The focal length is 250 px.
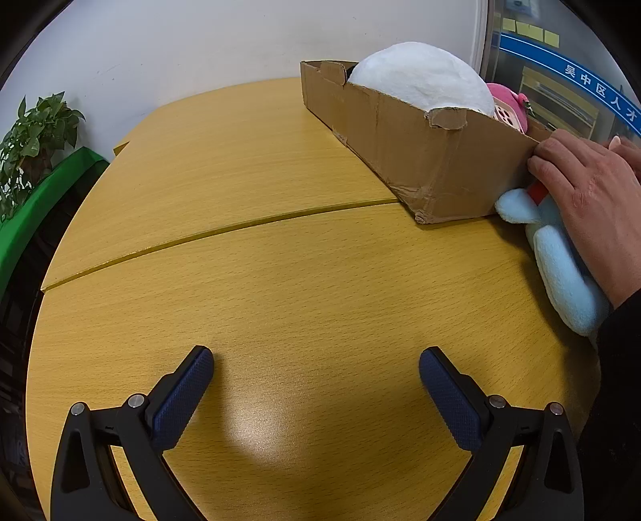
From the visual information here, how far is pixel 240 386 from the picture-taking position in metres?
0.121

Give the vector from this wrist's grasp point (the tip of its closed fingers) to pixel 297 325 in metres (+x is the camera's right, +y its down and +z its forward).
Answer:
(-0.012, -0.005, 0.014)

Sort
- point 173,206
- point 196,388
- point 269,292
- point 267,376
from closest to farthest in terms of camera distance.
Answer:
1. point 196,388
2. point 267,376
3. point 269,292
4. point 173,206

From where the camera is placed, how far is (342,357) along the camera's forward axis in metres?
0.133

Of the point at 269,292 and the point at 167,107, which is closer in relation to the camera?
the point at 269,292

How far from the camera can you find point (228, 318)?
145 mm

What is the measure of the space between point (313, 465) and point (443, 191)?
0.198 meters

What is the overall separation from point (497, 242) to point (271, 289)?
8.27 inches

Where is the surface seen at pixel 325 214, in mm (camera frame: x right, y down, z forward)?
(6, -51, 203)

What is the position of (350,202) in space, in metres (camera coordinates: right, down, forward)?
(0.028, -0.065, 0.212)

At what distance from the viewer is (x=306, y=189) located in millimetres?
223

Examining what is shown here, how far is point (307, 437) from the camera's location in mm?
106

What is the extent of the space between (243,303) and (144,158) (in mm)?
343

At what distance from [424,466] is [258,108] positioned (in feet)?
1.820

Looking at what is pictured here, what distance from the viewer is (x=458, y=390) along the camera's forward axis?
0.077 meters

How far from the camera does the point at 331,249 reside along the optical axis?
0.179 meters

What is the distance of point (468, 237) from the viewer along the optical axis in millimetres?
193

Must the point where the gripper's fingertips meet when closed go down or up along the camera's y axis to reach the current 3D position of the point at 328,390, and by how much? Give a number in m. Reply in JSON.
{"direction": "down", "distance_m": 0.026}

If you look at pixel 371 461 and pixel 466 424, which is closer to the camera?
pixel 466 424

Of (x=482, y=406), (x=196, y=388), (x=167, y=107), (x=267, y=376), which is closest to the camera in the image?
(x=482, y=406)

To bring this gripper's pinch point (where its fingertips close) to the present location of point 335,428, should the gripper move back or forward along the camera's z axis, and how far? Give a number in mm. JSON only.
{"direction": "back", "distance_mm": 21}

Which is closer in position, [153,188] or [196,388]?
[196,388]

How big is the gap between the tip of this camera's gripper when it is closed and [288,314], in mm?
28

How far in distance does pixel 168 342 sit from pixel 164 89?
0.908m

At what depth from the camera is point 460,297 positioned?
156mm

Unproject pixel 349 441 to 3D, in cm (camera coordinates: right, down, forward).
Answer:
(1.6, 8.4, 10.5)
